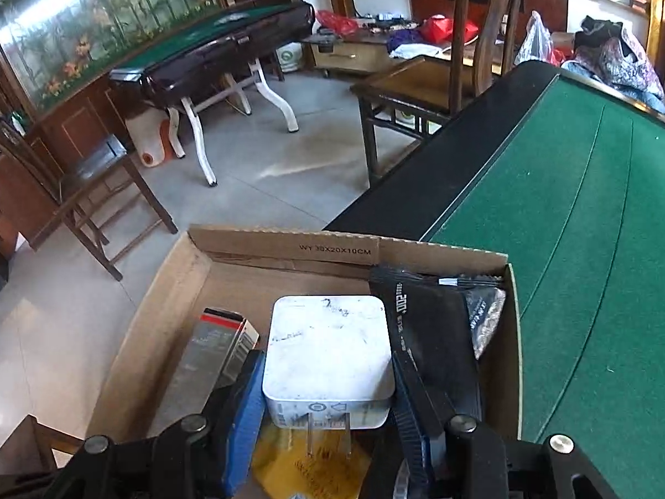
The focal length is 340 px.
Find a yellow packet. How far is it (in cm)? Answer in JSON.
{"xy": [310, 482], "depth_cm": 12.4}
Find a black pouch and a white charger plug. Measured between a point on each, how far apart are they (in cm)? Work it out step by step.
Black pouch: pixel (429, 338), depth ≈ 13.2 cm
White charger plug: pixel (330, 360), depth ≈ 10.8 cm
Offset in the image plane ≈ 4.0 cm
Depth offset = 13.2 − 10.8 = 2.4 cm
Total distance = √(offset in the image plane² + depth offset²) = √(4.0² + 2.4²) = 4.7 cm
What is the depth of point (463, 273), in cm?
17.2
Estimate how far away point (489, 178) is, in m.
0.270
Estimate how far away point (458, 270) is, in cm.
17.4
